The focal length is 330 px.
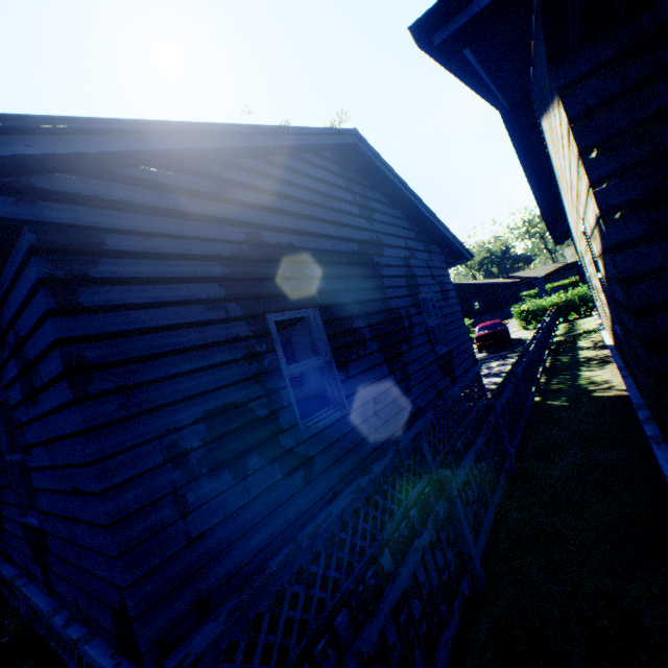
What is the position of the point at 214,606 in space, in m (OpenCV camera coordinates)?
(-1.01, 2.31, 2.83)

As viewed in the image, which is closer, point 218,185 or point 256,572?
point 256,572

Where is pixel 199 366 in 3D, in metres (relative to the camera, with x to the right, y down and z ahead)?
(-1.32, 0.32, 3.29)

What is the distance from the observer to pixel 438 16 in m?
1.79

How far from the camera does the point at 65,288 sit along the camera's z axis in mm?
2602

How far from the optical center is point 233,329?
12.2 ft

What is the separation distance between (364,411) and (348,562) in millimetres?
2073

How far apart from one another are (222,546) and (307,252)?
12.7ft

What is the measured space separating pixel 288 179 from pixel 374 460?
4.57 m

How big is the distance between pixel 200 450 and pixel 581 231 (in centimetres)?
583

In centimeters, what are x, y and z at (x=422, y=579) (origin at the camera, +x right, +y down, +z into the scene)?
(76, 211, 286)

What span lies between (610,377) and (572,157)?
8.43 metres

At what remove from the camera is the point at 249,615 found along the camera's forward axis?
3.12 m

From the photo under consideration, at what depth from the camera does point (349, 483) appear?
178 inches

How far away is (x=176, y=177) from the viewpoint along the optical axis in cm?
366

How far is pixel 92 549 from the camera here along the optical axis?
2699 mm

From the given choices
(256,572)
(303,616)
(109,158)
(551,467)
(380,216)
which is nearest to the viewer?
(109,158)

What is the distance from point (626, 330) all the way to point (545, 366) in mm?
9366

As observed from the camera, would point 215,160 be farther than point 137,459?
Yes

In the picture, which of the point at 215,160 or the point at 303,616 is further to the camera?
the point at 215,160

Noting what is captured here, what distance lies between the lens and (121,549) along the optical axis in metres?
2.45

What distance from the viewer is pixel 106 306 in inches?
110

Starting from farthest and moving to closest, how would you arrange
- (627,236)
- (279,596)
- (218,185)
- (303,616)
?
(279,596)
(218,185)
(303,616)
(627,236)
